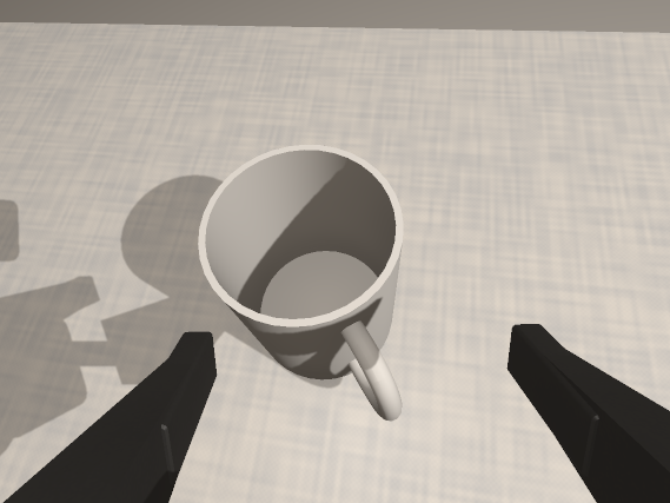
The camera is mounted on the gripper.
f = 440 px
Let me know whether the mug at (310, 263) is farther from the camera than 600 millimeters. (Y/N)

N

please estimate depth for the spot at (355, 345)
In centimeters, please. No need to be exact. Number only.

17

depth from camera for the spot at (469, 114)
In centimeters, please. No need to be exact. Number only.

34

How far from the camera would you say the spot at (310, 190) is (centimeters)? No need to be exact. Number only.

23

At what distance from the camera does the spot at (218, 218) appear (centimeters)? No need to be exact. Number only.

20

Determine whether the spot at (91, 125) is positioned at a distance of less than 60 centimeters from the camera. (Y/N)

Y

